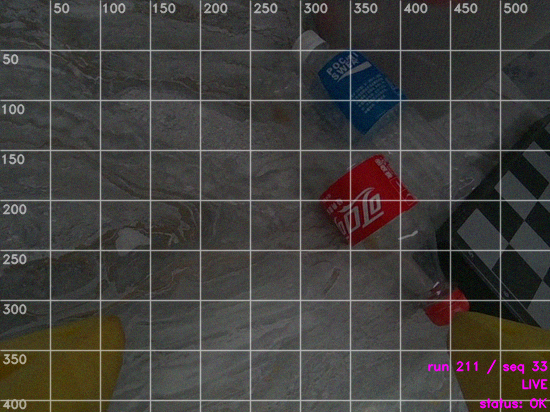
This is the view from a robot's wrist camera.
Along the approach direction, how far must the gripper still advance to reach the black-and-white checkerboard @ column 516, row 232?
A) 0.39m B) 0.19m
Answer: B) 0.19m
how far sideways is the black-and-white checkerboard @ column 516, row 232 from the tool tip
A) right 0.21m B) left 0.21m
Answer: A) right 0.21m
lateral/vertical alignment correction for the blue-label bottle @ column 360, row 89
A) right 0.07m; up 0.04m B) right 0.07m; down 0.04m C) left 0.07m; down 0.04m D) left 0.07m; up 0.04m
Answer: A) right 0.07m; up 0.04m
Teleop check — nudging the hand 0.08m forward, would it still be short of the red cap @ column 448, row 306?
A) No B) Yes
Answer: B) Yes
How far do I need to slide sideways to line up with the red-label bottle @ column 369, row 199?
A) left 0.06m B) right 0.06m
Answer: B) right 0.06m
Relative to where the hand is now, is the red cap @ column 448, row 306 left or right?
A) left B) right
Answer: B) right
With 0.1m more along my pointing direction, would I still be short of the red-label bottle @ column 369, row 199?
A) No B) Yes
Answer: B) Yes
